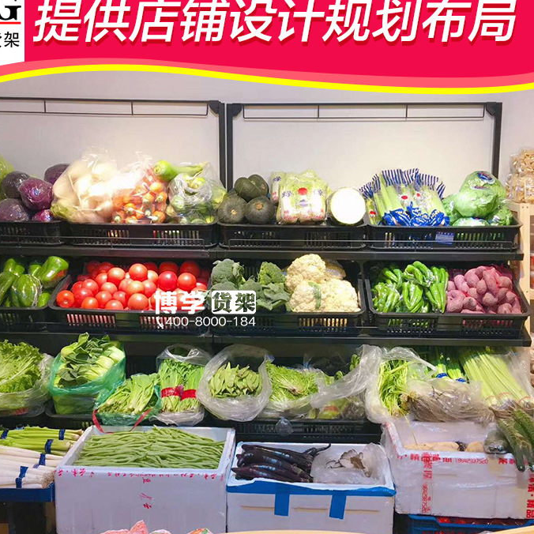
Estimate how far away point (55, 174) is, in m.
4.016
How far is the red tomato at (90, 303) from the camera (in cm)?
379.1
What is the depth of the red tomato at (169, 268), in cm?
398.4
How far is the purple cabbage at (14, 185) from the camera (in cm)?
398.2
